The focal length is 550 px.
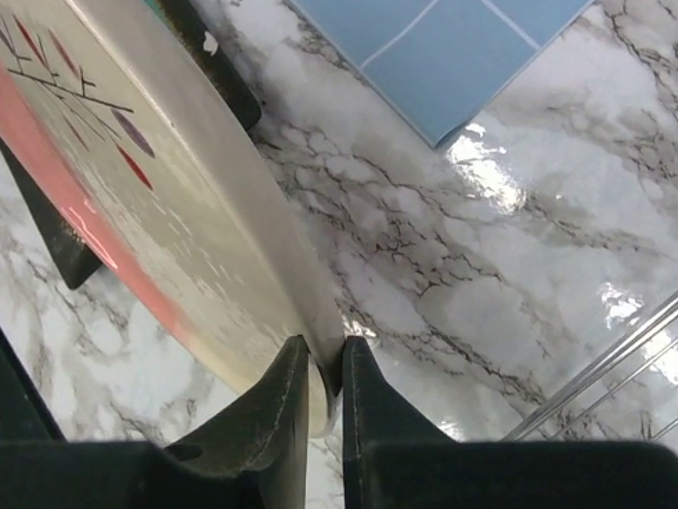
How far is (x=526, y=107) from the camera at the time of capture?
0.319 metres

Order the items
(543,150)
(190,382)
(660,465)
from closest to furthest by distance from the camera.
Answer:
(660,465)
(543,150)
(190,382)

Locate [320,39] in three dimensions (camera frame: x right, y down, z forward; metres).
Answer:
(-0.013, -0.146, 0.374)

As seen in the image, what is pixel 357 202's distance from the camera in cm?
35.8

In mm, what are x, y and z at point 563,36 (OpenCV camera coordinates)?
(129, -125, 312)

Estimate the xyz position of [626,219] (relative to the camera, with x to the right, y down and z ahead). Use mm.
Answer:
(158, -19, 295)

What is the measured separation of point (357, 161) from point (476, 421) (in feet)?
0.591

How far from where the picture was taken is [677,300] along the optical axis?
283mm

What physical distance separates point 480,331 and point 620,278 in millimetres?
82

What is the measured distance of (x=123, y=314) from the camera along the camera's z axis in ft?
1.421

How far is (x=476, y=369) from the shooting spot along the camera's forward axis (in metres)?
0.323

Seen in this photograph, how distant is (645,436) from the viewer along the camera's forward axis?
0.285 m

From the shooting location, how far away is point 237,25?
15.80 inches

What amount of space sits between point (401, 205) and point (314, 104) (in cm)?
9.4

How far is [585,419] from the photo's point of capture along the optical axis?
11.70 inches

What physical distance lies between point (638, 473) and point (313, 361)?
11.1cm

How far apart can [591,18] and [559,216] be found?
0.113 meters

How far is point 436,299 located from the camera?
33.4 centimetres

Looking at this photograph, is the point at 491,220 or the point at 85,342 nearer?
the point at 491,220

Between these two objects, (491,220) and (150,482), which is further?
(491,220)

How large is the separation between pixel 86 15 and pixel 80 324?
0.393 m

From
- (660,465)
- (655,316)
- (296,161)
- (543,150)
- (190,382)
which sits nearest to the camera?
(660,465)
